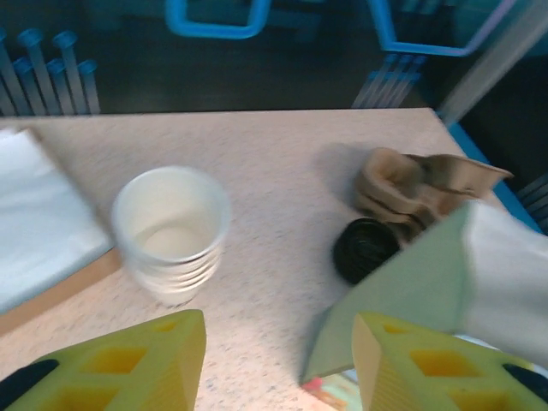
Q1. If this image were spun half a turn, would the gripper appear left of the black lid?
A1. No.

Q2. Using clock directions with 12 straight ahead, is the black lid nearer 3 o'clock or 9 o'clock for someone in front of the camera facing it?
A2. 9 o'clock.

